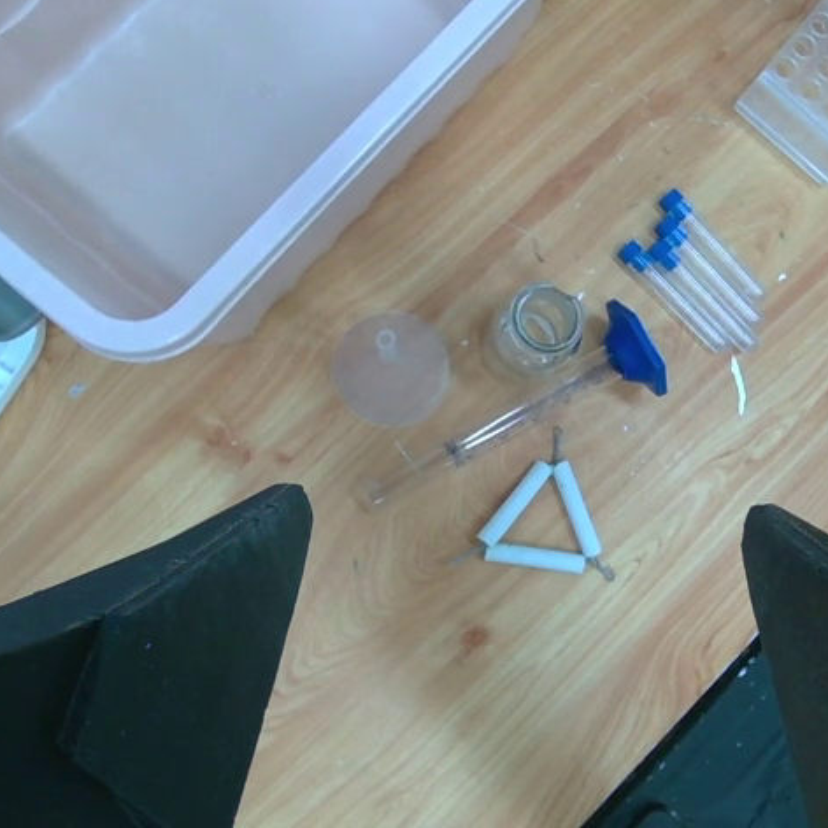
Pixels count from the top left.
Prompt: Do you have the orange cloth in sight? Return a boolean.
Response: false

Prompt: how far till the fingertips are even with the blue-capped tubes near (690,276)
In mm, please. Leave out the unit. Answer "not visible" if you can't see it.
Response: 267

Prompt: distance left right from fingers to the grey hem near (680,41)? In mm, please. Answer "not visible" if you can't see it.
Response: not visible

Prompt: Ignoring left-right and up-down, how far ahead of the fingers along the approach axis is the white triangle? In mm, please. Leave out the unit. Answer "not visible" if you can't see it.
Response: 123

